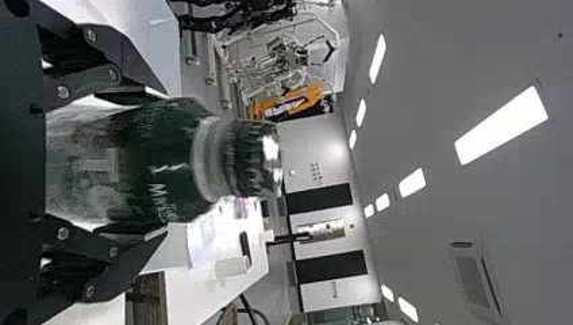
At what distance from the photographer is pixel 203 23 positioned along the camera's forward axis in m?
2.481
